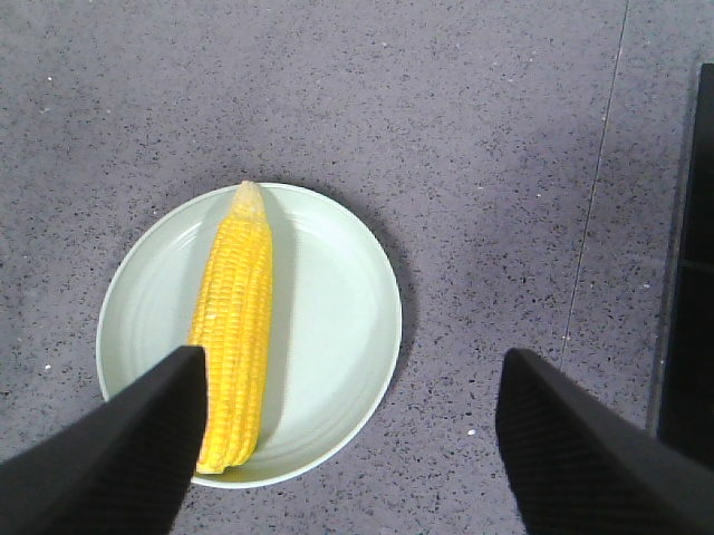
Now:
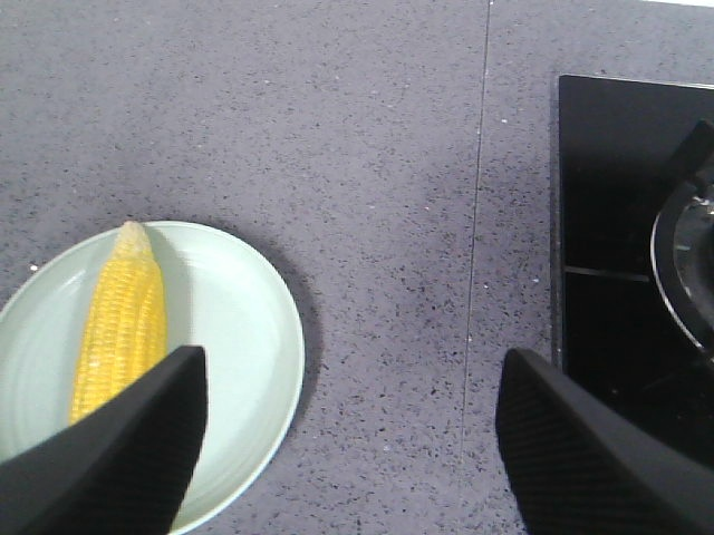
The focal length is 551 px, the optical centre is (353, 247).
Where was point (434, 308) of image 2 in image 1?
[534, 301]
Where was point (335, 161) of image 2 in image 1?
[447, 135]
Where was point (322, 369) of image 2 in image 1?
[415, 346]
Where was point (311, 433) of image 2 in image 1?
[399, 405]
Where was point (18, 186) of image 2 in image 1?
[142, 131]
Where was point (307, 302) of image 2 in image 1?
[405, 278]
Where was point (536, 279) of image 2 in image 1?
[647, 284]
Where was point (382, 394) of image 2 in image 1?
[471, 379]
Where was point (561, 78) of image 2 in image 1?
[705, 66]
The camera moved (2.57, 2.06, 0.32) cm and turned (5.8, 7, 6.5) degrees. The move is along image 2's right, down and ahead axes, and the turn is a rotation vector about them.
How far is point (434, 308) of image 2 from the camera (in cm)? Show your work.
Match in image 1: (534, 301)
Lens distortion: small
With the camera's turn undone = (534, 301) rotated by (-5.8, -7, -6.5) degrees = (472, 338)
Parallax in x = 472 - 434 = 38 px
Pixels from centre = 472 - 353 = 119 px
Depth = (focal length * move right - pixels from centre * move ahead) / parallax = (551 * 2.57 - 119 * 0.32) / 38 = (1416.07 - 38.08) / 38 = 1377.99 / 38 = 36.3 cm
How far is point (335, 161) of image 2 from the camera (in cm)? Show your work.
Match in image 1: (447, 135)
Lens distortion: small
With the camera's turn undone = (447, 135) rotated by (-5.8, -7, -6.5) degrees = (368, 187)
Parallax in x = 368 - 335 = 33 px
Pixels from centre = 368 - 353 = 15 px
Depth = (focal length * move right - pixels from centre * move ahead) / parallax = (551 * 2.57 - 15 * 0.32) / 33 = (1416.07 - 4.8) / 33 = 1411.27 / 33 = 42.8 cm
